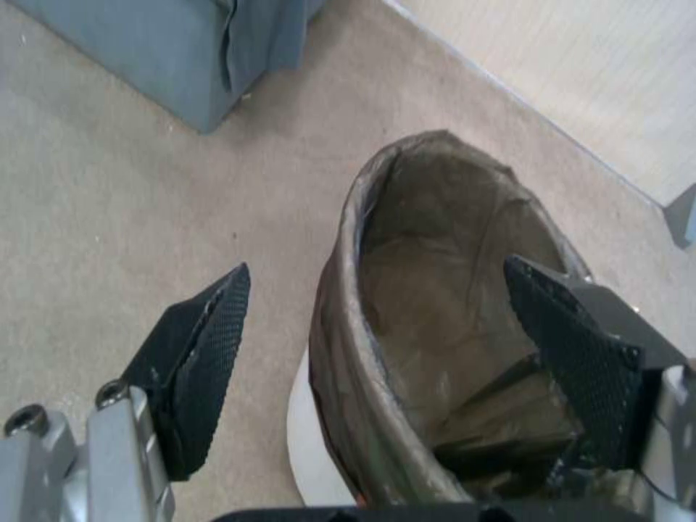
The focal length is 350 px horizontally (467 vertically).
Input: Which one is deeper in the image, the spot at pixel [572, 85] or the spot at pixel [409, 278]?
Output: The spot at pixel [572, 85].
Input: Which one is deeper in the image, the spot at pixel [527, 219] or the spot at pixel [456, 93]?
Output: The spot at pixel [456, 93].
Input: Which one is deeper in the image, the spot at pixel [196, 181] or the spot at pixel [589, 78]?
Output: The spot at pixel [589, 78].
Input: Depth of the spot at pixel [624, 127] from the viewer?
Output: 110.8 centimeters.
Input: The spot at pixel [572, 85] from the spot at pixel [527, 219], distance?
Output: 100.5 centimeters.
